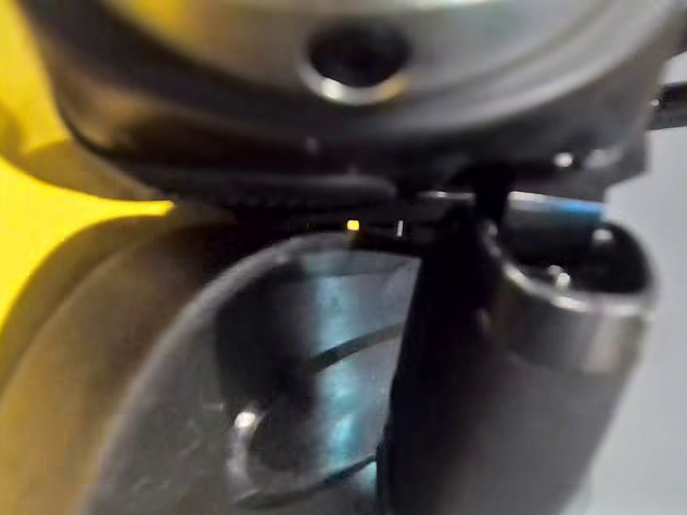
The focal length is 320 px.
Find the depth of the point at (111, 325). Tell me briefly.
Answer:
Somewhere near 6.7 centimetres.
Length of the straight line joining the point at (81, 476) and the point at (84, 350)? Tell me briefly.
Answer:
About 2.5 centimetres apart.
which one closer to camera, the point at (594, 216) or the point at (213, 307)? Answer in a sentence.
Answer:
It looks like the point at (594, 216) is nearer.
At what distance from the camera does the point at (84, 350) appear? Tell me briefly.
Answer:
Looks like 6.4 centimetres.
How far from the camera would you say the point at (81, 476) is? Tell me briefly.
Answer:
About 6.3 centimetres.
Please report the distance between the lens and the point at (165, 370). Tell me briefly.
Answer:
Somewhere near 7.2 centimetres.
Tell me the distance between the camera and the point at (13, 207). Tell me briefly.
Answer:
6.1 centimetres from the camera.
